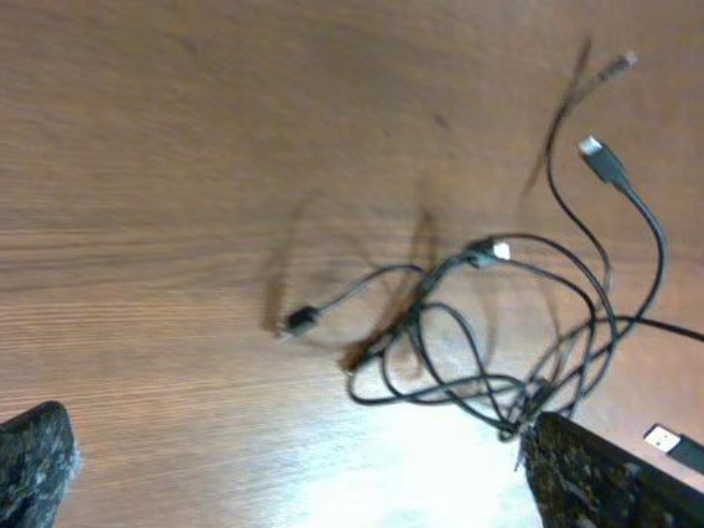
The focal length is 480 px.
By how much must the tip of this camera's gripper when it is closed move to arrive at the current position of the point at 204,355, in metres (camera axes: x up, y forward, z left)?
(-0.021, 0.185, 0.080)

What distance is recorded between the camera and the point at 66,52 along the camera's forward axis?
0.237 metres

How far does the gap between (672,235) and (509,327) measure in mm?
230

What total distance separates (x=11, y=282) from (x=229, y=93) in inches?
6.28

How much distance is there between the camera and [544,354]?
16.52 inches

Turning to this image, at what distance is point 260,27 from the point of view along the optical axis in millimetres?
287

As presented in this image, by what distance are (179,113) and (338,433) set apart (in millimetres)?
229

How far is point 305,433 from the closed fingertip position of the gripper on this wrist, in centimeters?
23.4

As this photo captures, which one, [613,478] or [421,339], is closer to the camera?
[613,478]

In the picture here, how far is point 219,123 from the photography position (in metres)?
0.277

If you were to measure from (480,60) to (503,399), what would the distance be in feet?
0.880

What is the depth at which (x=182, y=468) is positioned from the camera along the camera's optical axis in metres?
0.276

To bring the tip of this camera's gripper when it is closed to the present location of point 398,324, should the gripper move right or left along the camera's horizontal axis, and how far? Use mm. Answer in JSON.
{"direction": "right", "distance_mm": 41}

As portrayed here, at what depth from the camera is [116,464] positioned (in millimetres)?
258

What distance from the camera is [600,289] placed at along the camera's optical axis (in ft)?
1.464

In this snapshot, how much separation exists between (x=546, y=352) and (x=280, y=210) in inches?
10.49

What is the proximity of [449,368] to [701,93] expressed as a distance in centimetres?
40.3

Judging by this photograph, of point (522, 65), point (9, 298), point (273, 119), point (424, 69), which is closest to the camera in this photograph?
point (9, 298)

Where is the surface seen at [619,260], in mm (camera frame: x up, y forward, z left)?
(3, 461, -246)

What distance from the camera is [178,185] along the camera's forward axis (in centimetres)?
26.8

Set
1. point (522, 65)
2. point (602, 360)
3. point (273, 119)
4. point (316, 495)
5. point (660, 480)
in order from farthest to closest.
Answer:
point (602, 360) > point (522, 65) > point (316, 495) > point (273, 119) > point (660, 480)

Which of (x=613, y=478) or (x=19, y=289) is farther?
(x=19, y=289)

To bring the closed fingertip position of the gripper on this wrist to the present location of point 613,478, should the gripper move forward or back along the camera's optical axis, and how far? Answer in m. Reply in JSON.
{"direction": "back", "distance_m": 0.019}

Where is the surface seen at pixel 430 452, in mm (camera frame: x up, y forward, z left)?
(-143, 366, -58)

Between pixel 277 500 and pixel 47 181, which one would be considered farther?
pixel 277 500

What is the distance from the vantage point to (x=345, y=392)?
0.328 metres

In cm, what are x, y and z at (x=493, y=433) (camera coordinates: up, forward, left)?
(-13.8, 39.6, -11.4)
